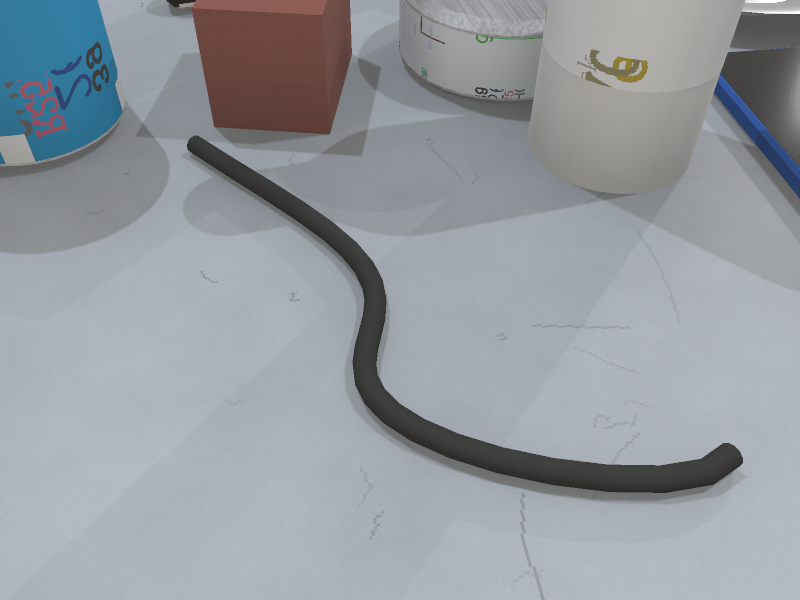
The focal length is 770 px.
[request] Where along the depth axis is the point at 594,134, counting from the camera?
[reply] 25.6 cm
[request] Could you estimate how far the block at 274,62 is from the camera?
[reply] 27.3 cm
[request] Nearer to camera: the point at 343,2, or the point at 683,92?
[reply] The point at 683,92
